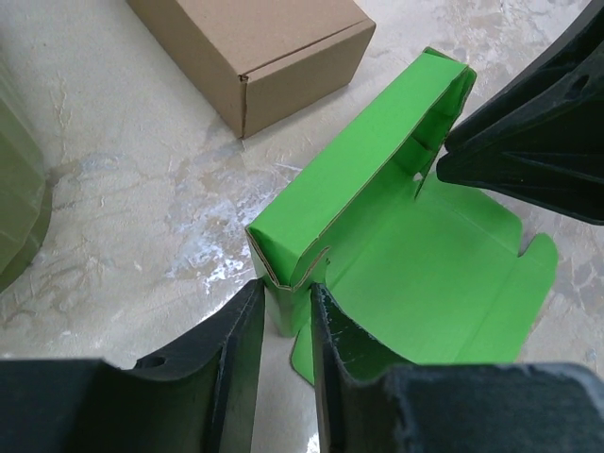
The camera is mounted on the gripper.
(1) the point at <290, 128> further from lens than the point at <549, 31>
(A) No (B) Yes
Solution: (A) No
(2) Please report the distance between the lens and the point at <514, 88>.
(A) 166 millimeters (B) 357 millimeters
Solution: (A) 166 millimeters
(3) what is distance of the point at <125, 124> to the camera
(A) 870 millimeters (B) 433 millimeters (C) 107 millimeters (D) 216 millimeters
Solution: (D) 216 millimeters
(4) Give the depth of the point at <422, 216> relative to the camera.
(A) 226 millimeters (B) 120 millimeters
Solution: (A) 226 millimeters
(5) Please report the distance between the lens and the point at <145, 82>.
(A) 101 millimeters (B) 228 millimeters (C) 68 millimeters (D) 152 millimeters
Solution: (B) 228 millimeters
